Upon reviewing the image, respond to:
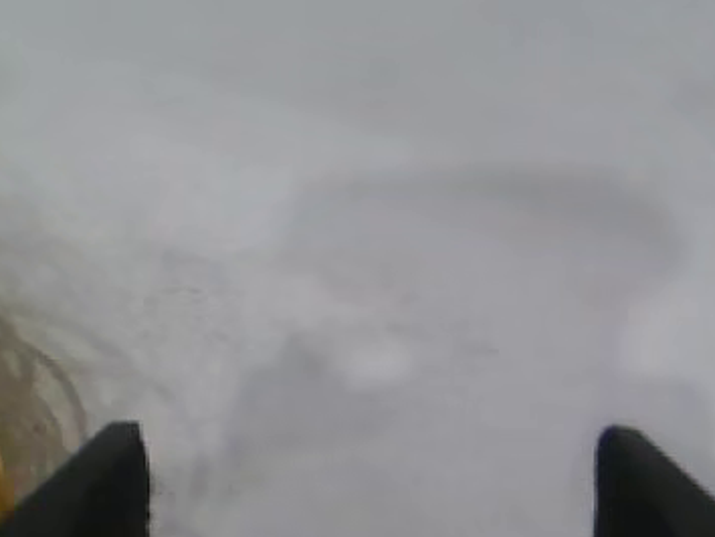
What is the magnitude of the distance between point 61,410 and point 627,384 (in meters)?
0.124

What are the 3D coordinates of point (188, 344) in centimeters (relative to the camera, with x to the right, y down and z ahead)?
(-3.7, 1.7, 23.1)

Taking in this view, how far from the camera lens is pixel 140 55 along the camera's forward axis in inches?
9.34

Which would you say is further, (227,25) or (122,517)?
(227,25)

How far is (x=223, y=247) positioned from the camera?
23.2cm

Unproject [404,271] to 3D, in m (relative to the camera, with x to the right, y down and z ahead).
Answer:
(0.010, 0.001, 0.225)

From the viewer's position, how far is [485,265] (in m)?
0.223

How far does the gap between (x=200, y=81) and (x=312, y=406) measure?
0.254ft

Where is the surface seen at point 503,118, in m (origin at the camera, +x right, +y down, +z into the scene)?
(0.032, -0.033, 0.224)

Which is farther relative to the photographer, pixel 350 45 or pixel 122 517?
pixel 350 45

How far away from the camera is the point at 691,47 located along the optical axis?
22.0 centimetres

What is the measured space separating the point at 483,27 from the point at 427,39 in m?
0.013

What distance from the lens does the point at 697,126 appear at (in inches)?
8.59

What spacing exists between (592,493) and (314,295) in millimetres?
72

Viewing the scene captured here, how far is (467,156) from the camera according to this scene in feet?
0.738

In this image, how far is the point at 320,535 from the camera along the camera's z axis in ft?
0.737

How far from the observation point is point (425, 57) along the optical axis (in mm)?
228

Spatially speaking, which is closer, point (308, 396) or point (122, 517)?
point (122, 517)

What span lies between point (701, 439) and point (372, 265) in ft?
0.254

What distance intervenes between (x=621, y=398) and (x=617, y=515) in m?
0.109

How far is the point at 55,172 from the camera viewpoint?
23.8 cm
